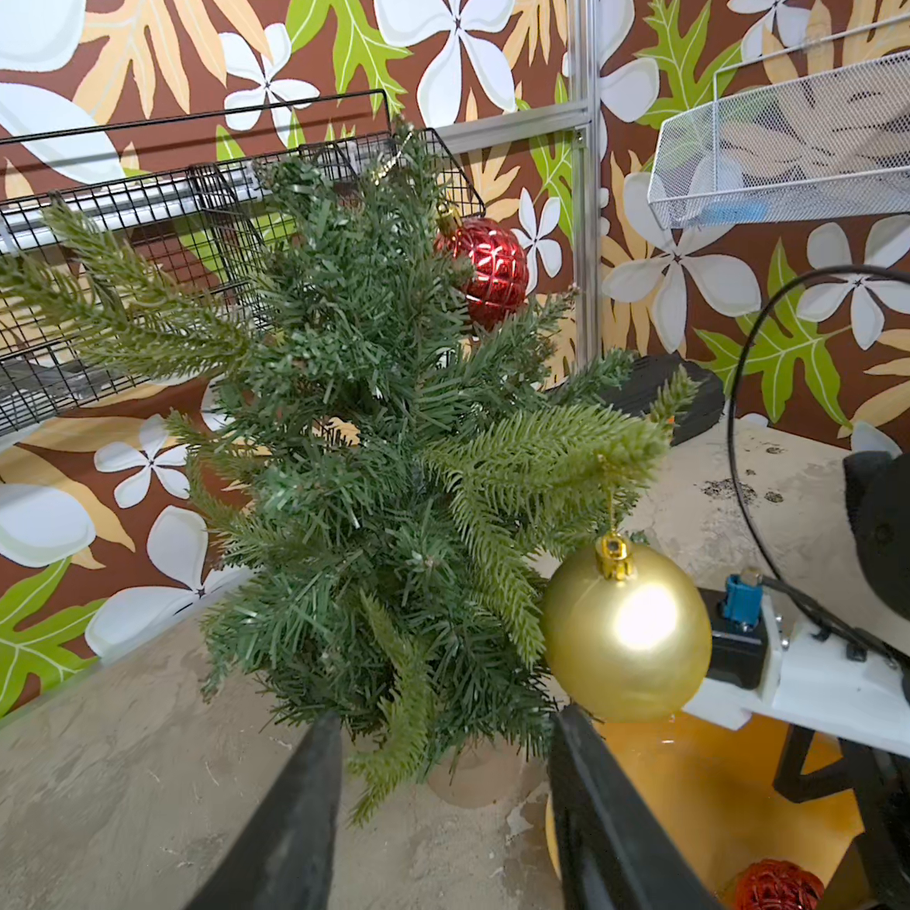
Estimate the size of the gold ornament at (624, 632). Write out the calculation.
Real span ≈ 5.4 cm
Endpoints: (569, 695), (681, 569)
Apparent span = √((681 - 569)² + (695 - 569)²) = 169 px
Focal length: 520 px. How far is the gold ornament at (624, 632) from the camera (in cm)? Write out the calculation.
Distance from the camera = focal length × real span / apparent span = 520 × 5.4 / 169 = 16.6 cm
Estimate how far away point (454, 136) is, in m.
0.650
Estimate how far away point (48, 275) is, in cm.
14.9
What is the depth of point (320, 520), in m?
0.186
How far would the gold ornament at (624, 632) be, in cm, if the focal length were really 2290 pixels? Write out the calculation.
Distance from the camera = focal length × real span / apparent span = 2290 × 5.4 / 169 = 73.2 cm
